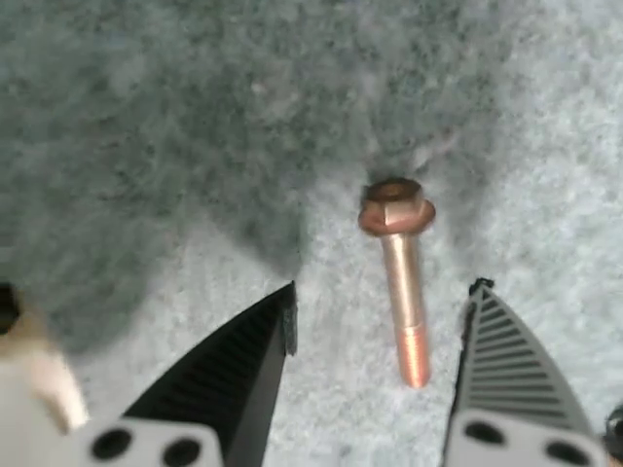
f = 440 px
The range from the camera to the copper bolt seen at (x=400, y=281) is 13 cm.
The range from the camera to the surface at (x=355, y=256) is 13 cm.
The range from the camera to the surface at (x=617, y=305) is 17 cm.
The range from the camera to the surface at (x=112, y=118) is 10 cm.
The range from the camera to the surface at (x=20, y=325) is 12 cm.
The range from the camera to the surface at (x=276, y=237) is 12 cm.
